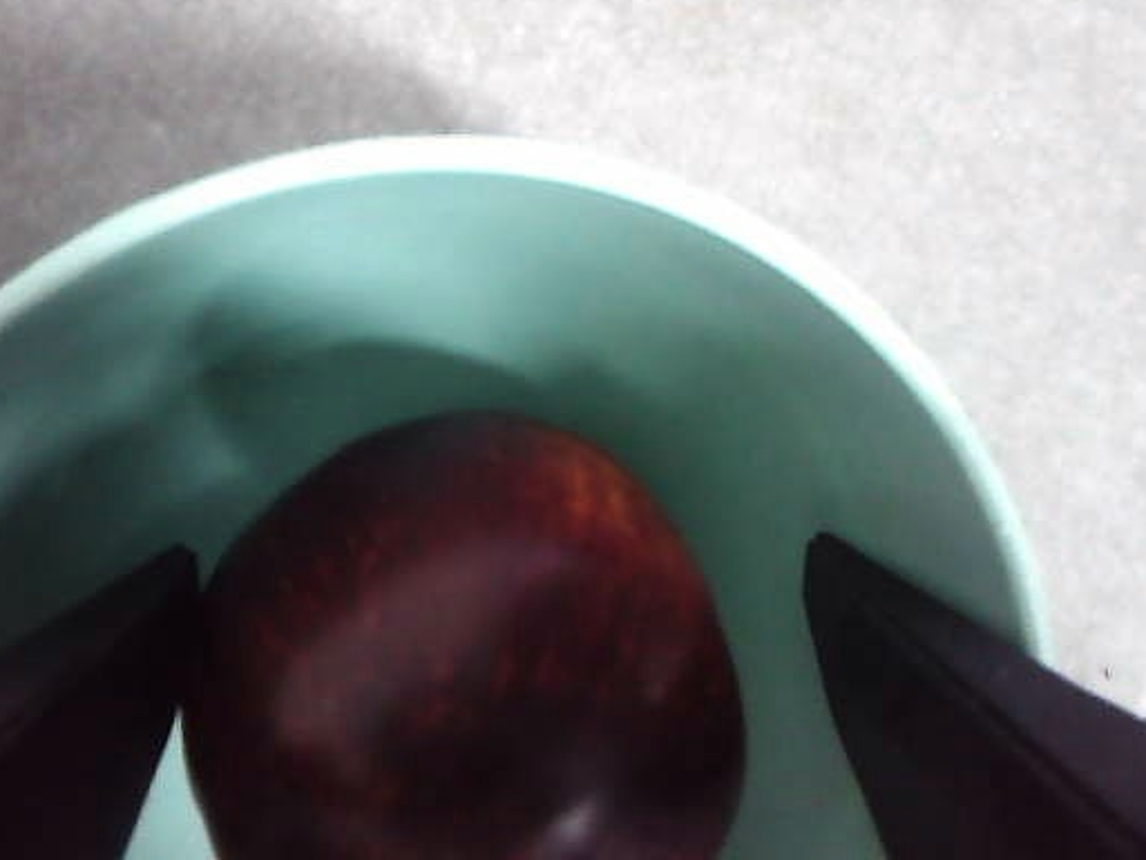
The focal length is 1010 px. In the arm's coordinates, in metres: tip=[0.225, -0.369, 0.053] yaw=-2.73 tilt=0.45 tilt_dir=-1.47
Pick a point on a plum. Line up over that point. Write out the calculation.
Plum: at (470, 648)
Going straight down, the gripper lands at: (514, 568)
Offset right in the picture: about -0.009 m
Offset up in the picture: about -0.003 m
Picture right, in the arm's axes = (cos(yaw), sin(yaw)) = (cos(-2.73), sin(-2.73)) = (-0.916, -0.400)
Picture up, in the arm's axes = (-sin(yaw), cos(yaw)) = (0.400, -0.916)
Move = offset right * picture right + offset up * picture up = -0.009 * (-0.916, -0.400) + (-0.003) * (0.400, -0.916) = (0.007, 0.006) m
Target = tip + move = (0.225, -0.369) + (0.007, 0.006) = (0.232, -0.363) m
Distance to move = sqrt(0.007^2 + 0.006^2) = 0.009 m
Lined up before the move (within 0.02 m)? 0.009 < 0.02, so yes
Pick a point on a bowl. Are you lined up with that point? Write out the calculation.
Bowl: at (445, 249)
Going straight down, the gripper lands at: (514, 568)
Offset right in the picture: about -0.009 m
Offset up in the picture: about 0.039 m
Picture right, in the arm's axes = (cos(yaw), sin(yaw)) = (cos(-2.73), sin(-2.73)) = (-0.916, -0.400)
Picture up, in the arm's axes = (-sin(yaw), cos(yaw)) = (0.400, -0.916)
Move = offset right * picture right + offset up * picture up = -0.009 * (-0.916, -0.400) + 0.039 * (0.400, -0.916) = (0.024, -0.032) m
Target = tip + move = (0.225, -0.369) + (0.024, -0.032) = (0.249, -0.401) m
Distance to move = sqrt(0.024^2 + (-0.032)^2) = 0.040 m
Lined up (within 0.02 m)? 0.040 >= 0.02, so no
